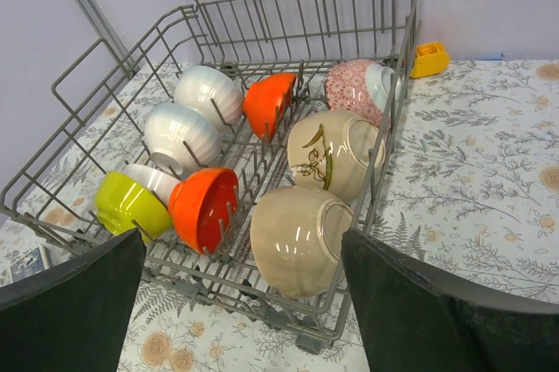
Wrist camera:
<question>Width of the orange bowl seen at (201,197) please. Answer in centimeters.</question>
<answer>The real-world width of the orange bowl seen at (201,197) is close to 7.8 centimeters.</answer>
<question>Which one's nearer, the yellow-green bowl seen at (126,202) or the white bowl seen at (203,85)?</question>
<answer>Between the yellow-green bowl seen at (126,202) and the white bowl seen at (203,85), the one closer to the camera is the yellow-green bowl.</answer>
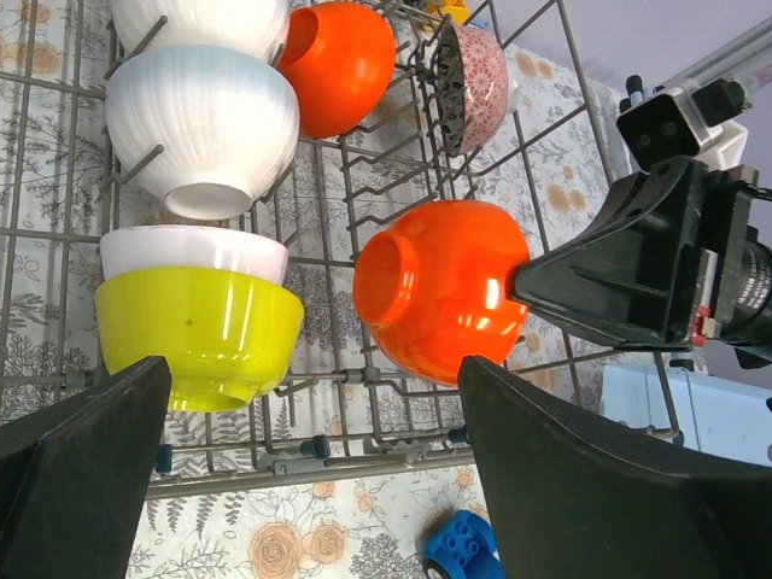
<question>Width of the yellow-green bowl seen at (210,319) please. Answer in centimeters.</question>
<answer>The real-world width of the yellow-green bowl seen at (210,319) is close to 9.9 centimeters.</answer>
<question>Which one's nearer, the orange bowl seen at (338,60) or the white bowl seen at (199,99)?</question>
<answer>Between the orange bowl seen at (338,60) and the white bowl seen at (199,99), the one closer to the camera is the white bowl.</answer>
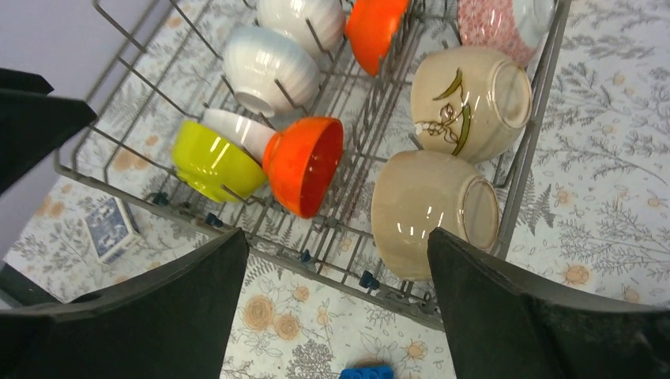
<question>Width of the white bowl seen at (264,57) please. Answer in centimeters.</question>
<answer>The real-world width of the white bowl seen at (264,57) is close to 11.0 centimeters.</answer>
